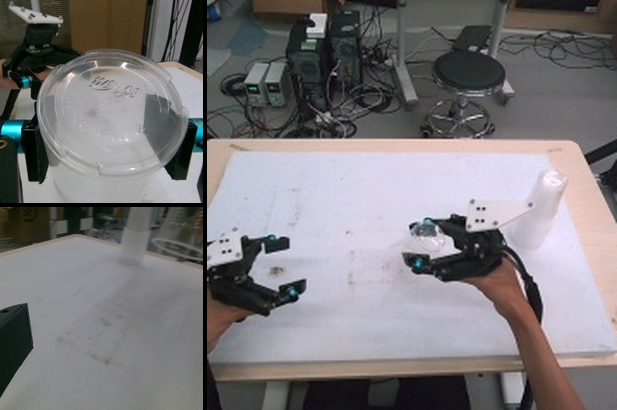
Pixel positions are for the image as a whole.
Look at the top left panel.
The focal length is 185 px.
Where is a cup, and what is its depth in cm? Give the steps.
Position in the image: (109, 123)
Opposite edges: (39, 126), (187, 126)
Size in pixels = 187 - 39 = 148 px
Real size ≈ 6.1 cm
Distance = focal length × real size / size in pixels = 185 × 6.1 / 148 = 7.6 cm
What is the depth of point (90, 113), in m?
0.08
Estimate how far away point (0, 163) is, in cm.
6.0
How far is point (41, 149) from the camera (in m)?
0.09
